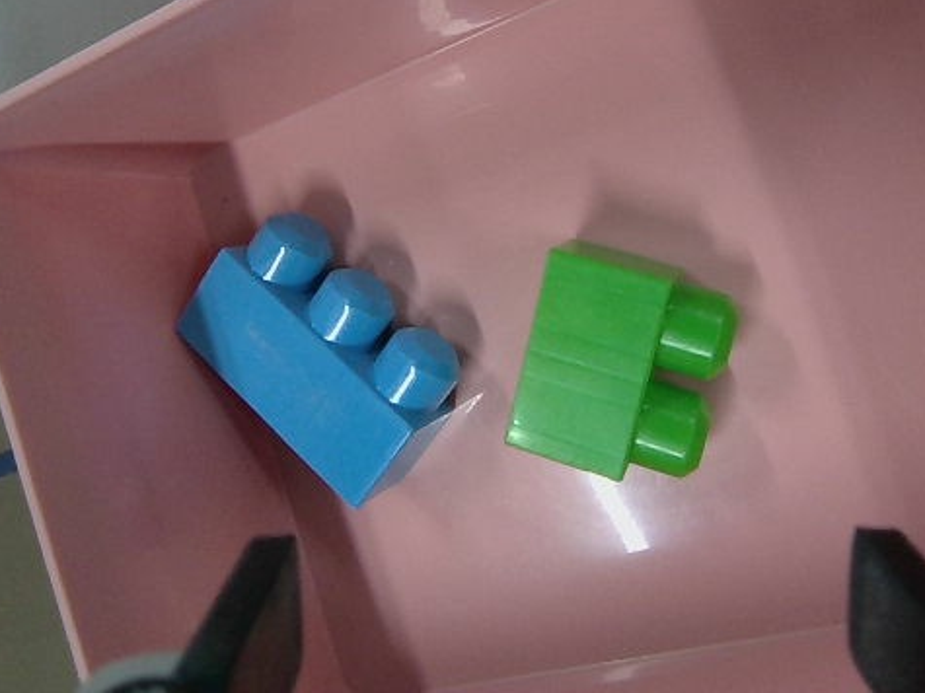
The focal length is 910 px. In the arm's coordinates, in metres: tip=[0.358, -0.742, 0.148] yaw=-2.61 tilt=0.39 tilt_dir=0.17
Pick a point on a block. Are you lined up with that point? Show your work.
Block: at (296, 337)
Going straight down, the gripper lands at: (683, 425)
Error right in the image ≈ -0.129 m
Error up in the image ≈ 0.025 m
Image right, in the arm's axes = (cos(yaw), sin(yaw)) = (cos(-2.61), sin(-2.61)) = (-0.862, -0.507)
Image up, in the arm's axes = (-sin(yaw), cos(yaw)) = (0.507, -0.862)
Move = error right × image right + error up × image up = -0.129 × (-0.862, -0.507) + 0.025 × (0.507, -0.862) = (0.124, 0.044) m
Target = tip + move = (0.358, -0.742) + (0.124, 0.044) = (0.482, -0.698) m
Distance to move = √(0.124² + 0.044²) = 0.132 m
Lined up (within 0.02 m)? 0.132 ≥ 0.02, so no
